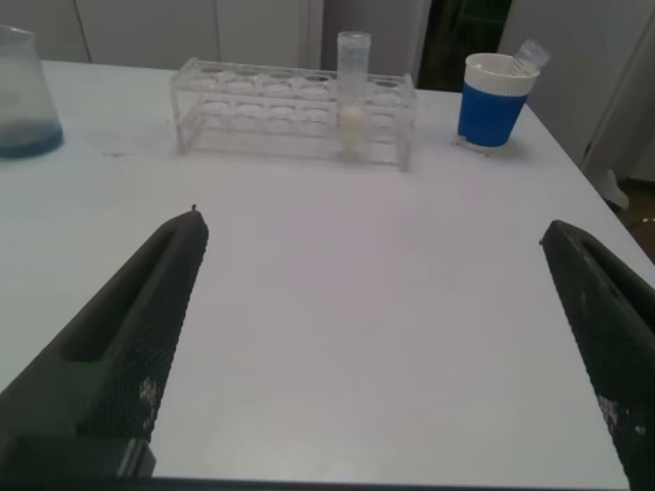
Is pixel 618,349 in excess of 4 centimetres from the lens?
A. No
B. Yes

B

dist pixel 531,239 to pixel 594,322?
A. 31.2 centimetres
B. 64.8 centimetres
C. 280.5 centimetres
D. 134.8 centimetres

A

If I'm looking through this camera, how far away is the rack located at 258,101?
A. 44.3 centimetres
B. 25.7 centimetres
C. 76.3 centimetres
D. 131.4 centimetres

A

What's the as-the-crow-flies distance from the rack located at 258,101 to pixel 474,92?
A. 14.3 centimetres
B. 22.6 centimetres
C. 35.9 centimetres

B

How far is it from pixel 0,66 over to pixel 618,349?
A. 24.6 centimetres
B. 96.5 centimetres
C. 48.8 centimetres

C

